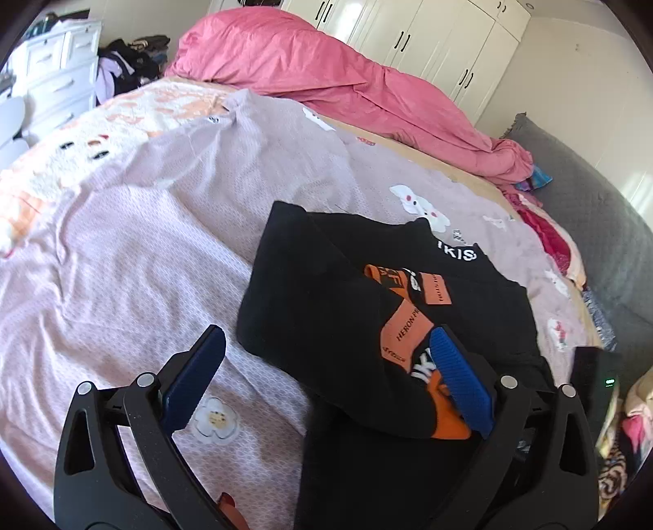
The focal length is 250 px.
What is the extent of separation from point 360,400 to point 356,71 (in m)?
0.911

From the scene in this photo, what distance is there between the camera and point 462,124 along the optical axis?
82.5 centimetres

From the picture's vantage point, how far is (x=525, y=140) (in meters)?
1.355

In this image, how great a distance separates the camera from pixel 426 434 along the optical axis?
0.480 feet

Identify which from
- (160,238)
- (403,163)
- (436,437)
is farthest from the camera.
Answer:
(403,163)

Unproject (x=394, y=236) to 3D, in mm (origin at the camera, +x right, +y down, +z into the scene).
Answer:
(90, -30, 325)

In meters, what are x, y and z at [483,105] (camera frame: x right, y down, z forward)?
(1.777, -1.736, 2.037)

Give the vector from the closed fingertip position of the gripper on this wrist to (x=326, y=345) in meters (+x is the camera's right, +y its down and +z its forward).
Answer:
(0.000, 0.024, 0.034)

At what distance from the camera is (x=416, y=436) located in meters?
0.145

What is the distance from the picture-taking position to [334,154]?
429mm

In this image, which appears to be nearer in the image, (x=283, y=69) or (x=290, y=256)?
(x=290, y=256)

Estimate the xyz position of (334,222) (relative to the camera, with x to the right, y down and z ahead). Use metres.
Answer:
(0.010, -0.043, 0.299)

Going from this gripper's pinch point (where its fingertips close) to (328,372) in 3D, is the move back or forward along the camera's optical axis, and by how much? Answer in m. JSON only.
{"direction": "forward", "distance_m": 0.022}

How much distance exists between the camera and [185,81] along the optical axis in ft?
2.074

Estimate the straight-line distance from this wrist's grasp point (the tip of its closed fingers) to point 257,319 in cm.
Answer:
5.6

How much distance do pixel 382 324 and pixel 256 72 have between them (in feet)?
2.886

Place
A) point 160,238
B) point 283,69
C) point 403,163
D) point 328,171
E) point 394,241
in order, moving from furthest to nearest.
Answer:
point 283,69, point 403,163, point 328,171, point 394,241, point 160,238

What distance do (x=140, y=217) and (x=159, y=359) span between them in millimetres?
148

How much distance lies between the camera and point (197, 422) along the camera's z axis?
0.115m

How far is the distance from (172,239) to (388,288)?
0.218 metres

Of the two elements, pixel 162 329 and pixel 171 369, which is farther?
pixel 162 329

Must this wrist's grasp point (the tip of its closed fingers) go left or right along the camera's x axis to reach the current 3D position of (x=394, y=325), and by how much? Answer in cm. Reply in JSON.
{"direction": "right", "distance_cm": 5.7}

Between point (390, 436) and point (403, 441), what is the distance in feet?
0.041

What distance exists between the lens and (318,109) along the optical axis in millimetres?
748

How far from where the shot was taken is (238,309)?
0.188m

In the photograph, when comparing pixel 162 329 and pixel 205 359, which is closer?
pixel 205 359

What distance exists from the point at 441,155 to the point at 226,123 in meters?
0.848
